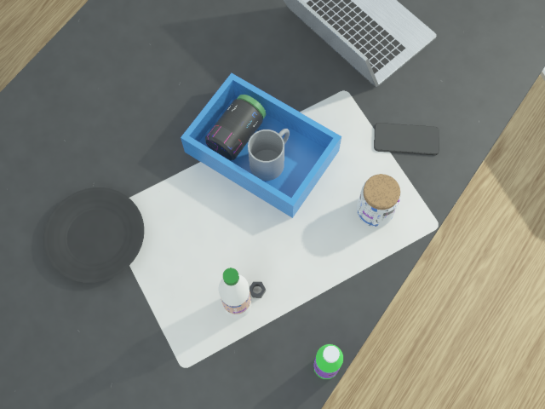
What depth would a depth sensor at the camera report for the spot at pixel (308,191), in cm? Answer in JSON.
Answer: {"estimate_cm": 158}
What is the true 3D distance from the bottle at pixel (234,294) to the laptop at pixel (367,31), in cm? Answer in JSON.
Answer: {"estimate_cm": 78}
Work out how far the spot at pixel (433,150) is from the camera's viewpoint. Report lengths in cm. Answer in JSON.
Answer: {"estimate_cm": 164}
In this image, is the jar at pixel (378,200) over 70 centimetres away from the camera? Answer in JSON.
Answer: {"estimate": true}
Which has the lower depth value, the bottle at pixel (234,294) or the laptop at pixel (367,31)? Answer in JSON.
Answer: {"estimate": "bottle"}
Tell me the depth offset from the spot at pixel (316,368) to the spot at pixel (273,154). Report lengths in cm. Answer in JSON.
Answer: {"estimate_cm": 22}
